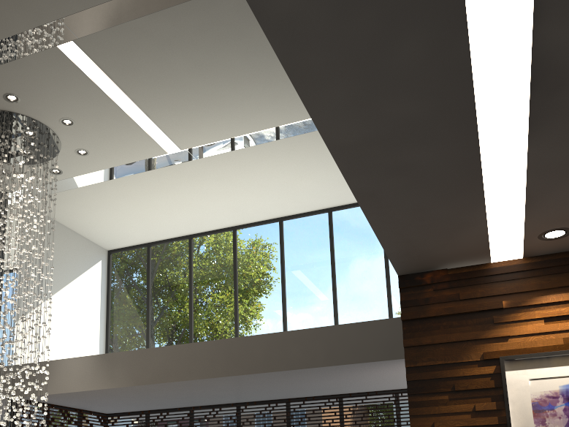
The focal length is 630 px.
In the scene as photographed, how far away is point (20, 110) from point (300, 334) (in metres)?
4.35

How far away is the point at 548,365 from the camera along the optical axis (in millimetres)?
3873

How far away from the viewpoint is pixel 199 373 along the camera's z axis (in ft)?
25.9

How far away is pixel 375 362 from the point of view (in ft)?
23.7

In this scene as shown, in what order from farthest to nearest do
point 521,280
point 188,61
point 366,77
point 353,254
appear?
point 353,254
point 188,61
point 521,280
point 366,77

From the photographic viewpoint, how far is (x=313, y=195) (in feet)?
34.0

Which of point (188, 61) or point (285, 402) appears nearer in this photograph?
point (188, 61)

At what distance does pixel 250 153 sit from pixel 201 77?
5.73 feet

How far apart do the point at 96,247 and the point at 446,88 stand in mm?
10092

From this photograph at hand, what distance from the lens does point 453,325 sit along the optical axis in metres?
4.20

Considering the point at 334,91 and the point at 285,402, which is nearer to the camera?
the point at 334,91

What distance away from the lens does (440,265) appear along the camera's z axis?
4305 mm

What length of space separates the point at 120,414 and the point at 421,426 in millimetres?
7920

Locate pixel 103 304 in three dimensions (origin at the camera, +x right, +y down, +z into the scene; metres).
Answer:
(-3.36, 1.65, 11.50)

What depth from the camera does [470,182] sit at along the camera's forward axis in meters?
3.23

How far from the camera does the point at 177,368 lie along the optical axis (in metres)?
8.03

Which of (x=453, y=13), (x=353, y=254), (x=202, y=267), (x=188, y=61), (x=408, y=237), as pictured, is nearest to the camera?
(x=453, y=13)

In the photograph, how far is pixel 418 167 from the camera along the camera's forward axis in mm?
3074

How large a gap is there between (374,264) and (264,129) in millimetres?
2977

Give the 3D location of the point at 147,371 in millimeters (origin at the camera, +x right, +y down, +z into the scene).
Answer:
(-1842, 2085, 8164)

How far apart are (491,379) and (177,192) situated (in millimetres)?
6917

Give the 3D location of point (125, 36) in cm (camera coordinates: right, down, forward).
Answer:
(-163, -176, 694)
